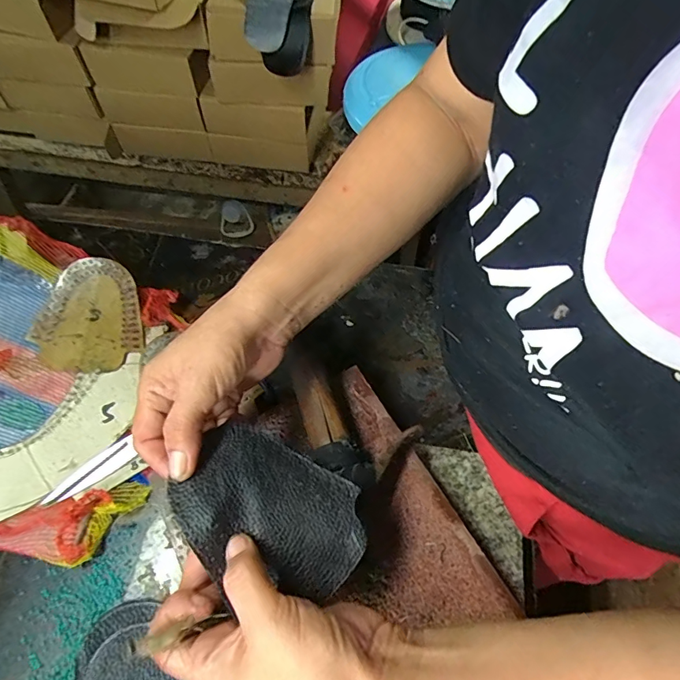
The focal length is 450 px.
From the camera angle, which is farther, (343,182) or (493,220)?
(343,182)

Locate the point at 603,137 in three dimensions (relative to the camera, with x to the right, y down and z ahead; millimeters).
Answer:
(106, -82, 183)

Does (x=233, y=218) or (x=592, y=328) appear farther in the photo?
(x=233, y=218)

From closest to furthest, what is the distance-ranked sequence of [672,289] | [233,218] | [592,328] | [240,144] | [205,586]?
[672,289] → [592,328] → [205,586] → [240,144] → [233,218]

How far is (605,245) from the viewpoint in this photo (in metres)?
0.197

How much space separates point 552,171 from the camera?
208 millimetres

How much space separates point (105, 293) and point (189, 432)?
0.215 m

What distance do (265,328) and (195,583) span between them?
0.150 m

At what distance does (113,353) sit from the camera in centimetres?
39.2

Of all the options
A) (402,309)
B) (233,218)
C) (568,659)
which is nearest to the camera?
(568,659)

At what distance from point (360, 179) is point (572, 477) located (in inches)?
9.05

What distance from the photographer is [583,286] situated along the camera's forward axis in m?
0.208

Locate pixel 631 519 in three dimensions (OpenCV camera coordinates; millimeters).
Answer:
(164, 101, 255)

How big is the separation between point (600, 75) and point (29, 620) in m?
0.464

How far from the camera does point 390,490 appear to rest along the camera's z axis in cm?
32.7

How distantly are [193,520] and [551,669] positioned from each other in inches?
7.54

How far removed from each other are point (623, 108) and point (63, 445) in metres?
0.418

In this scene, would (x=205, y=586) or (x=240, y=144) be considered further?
(x=240, y=144)

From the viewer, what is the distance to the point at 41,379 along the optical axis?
377 mm

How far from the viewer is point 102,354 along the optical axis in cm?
38.9

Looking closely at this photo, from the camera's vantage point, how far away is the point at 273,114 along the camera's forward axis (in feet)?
2.718

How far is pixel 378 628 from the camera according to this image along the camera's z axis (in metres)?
0.235

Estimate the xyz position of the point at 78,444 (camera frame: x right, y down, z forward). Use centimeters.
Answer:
(-21.1, 8.4, 36.7)
